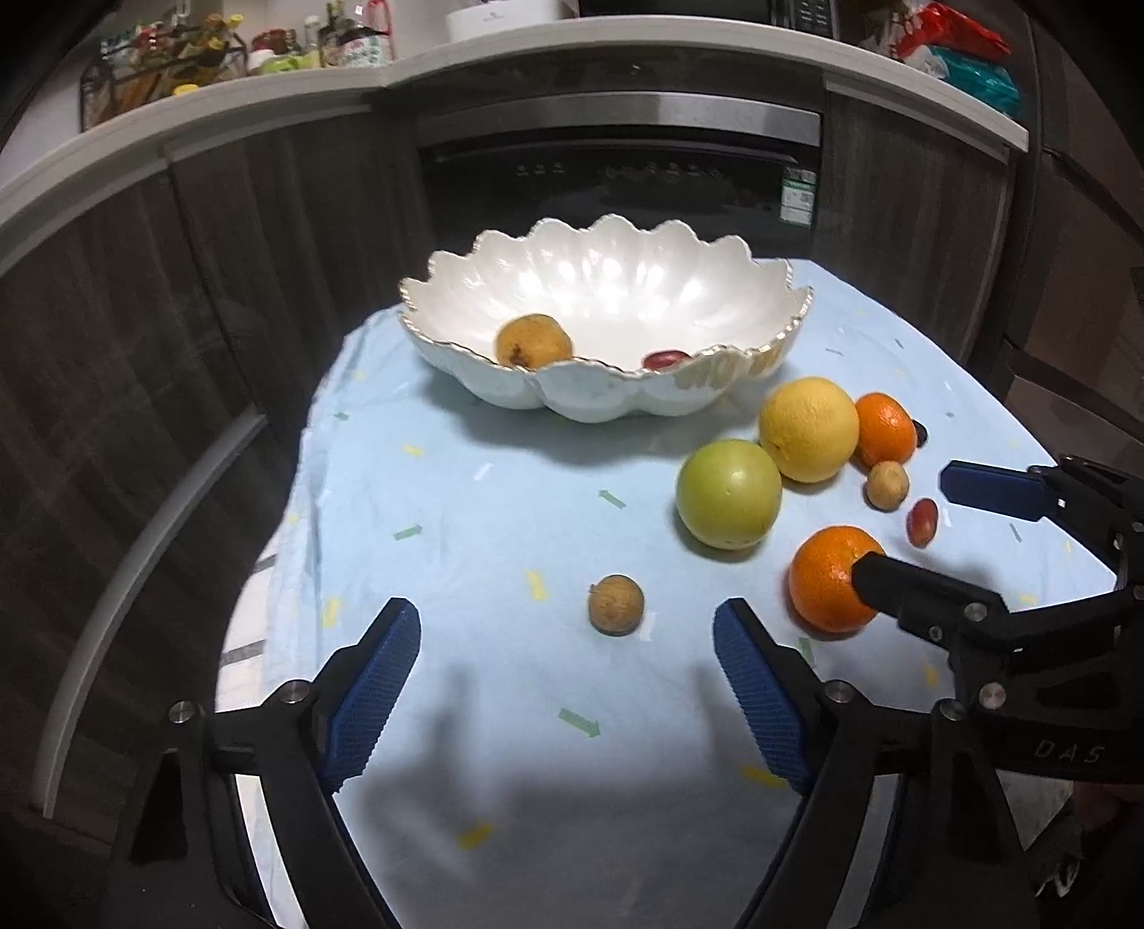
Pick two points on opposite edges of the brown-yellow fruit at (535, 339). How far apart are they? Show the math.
Physical size ≈ 4.3 cm
Opposite edges: (495, 353), (564, 331)
Size in pixels = √((564 − 495)² + (353 − 331)²) = 72 px
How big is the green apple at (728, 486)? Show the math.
Physical size ≈ 4.6 cm
Opposite edges: (721, 549), (735, 439)
Size in pixels = √((735 − 721)² + (549 − 439)²) = 111 px
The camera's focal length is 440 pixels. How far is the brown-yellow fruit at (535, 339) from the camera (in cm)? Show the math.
Distance = focal length × physical size ÷ size in pixels = 440 × 4.3 ÷ 72 = 26.3 cm
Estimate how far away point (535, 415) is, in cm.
26.1
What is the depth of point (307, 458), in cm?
23.9
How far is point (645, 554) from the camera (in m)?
0.190
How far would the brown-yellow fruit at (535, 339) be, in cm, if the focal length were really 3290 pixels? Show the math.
Distance = focal length × physical size ÷ size in pixels = 3290 × 4.3 ÷ 72 = 196.5 cm
